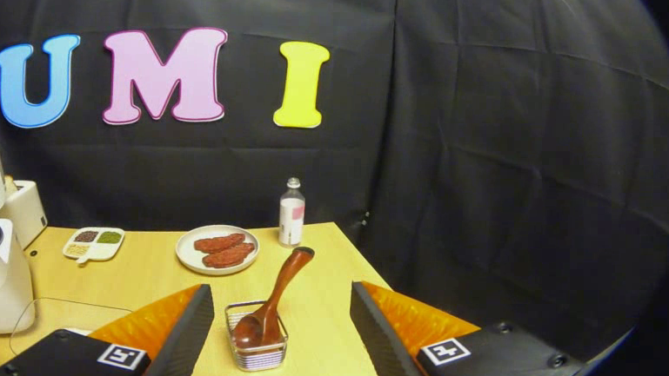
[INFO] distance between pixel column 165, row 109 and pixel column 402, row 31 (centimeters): 91.0
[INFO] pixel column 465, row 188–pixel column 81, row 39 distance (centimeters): 124.6
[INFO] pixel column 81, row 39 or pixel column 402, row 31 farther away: pixel column 402, row 31
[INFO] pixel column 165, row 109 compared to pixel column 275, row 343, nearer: pixel column 275, row 343
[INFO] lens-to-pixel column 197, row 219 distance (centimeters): 78.1
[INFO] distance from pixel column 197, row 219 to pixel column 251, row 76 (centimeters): 51.9
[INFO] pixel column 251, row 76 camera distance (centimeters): 71.8
